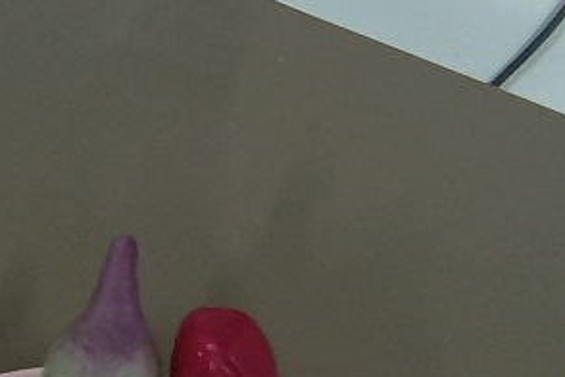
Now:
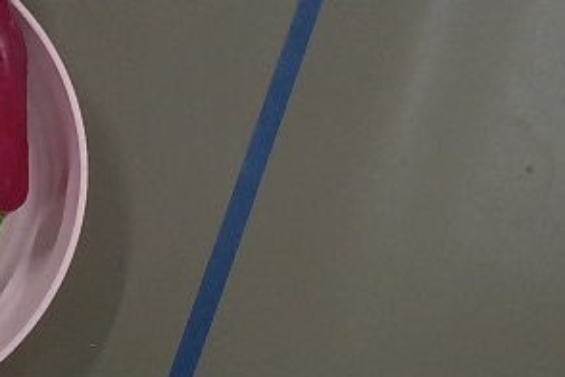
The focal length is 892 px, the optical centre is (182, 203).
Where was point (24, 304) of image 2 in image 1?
out of view
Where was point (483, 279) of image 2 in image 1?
out of view
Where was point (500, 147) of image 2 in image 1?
out of view
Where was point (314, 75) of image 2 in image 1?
out of view
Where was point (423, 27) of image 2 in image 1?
out of view
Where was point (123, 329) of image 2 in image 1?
out of view
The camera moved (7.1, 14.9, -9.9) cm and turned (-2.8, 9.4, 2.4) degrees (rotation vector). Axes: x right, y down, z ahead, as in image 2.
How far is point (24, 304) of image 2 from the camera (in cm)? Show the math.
Match in image 1: out of view, so can't triangulate
Depth by eye ≈ 35.9 cm
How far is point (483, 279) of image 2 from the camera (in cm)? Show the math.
Match in image 1: out of view, so can't triangulate
Depth by eye ≈ 39.9 cm
